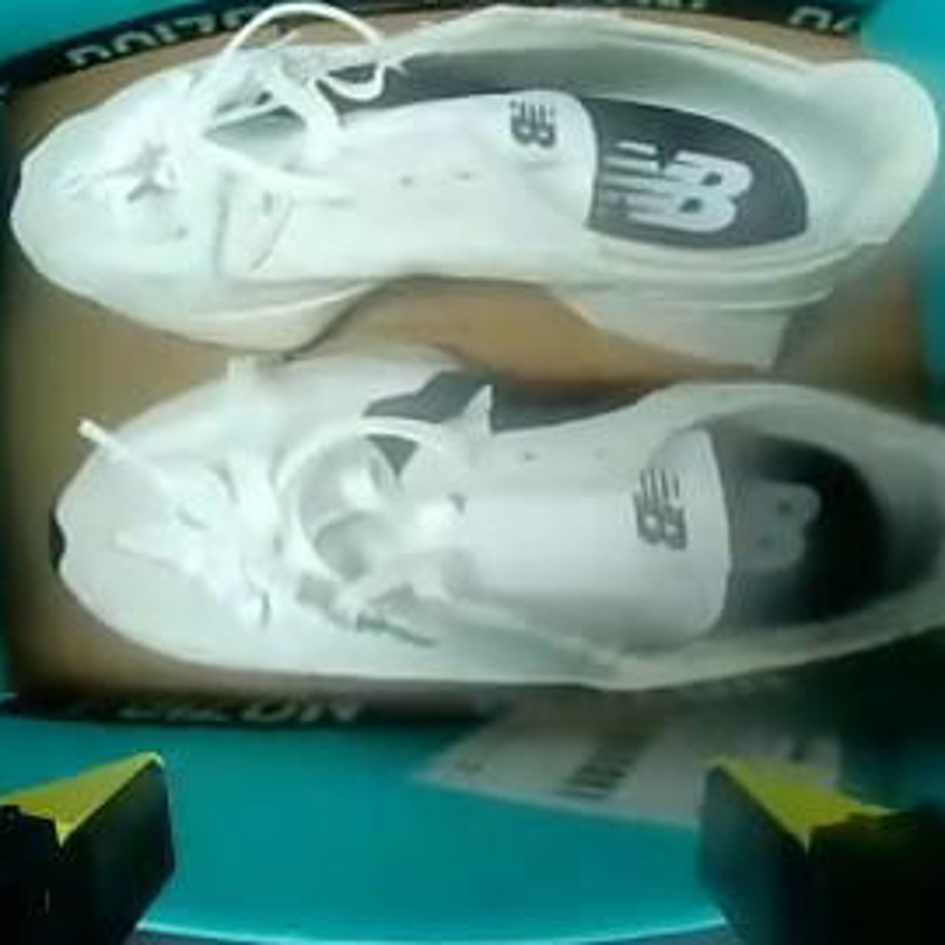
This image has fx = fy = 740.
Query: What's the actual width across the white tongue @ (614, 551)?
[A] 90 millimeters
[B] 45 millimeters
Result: [B] 45 millimeters
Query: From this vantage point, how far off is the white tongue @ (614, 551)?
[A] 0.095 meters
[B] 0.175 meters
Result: [B] 0.175 meters
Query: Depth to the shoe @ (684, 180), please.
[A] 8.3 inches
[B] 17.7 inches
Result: [A] 8.3 inches
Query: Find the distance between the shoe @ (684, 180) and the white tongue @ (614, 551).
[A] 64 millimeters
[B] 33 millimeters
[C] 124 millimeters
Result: [C] 124 millimeters
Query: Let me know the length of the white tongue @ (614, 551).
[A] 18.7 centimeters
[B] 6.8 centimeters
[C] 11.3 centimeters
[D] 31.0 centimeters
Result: [B] 6.8 centimeters
